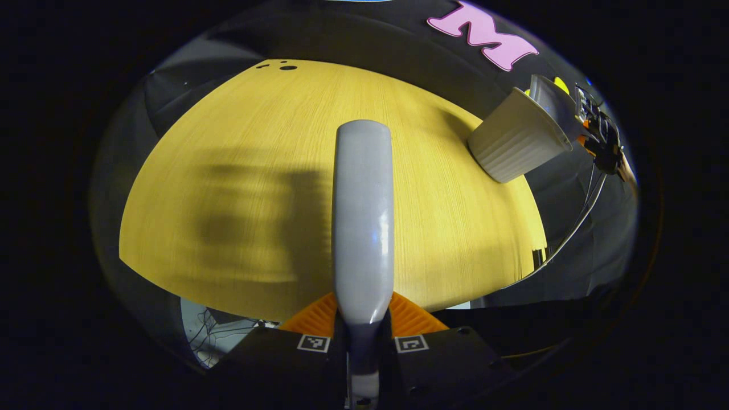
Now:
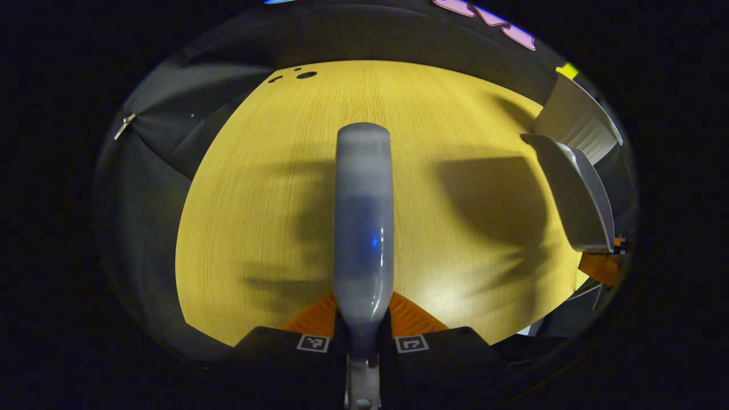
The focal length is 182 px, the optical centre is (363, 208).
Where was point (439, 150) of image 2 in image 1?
hidden
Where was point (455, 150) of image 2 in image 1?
hidden
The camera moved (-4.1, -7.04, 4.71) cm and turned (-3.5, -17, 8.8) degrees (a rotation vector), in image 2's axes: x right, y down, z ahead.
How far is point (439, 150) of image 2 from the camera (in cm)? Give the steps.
Same point in image 1: hidden, so can't triangulate
Depth ≈ 20.9 cm
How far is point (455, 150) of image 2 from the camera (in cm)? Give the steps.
Same point in image 1: hidden, so can't triangulate
Depth ≈ 20.9 cm
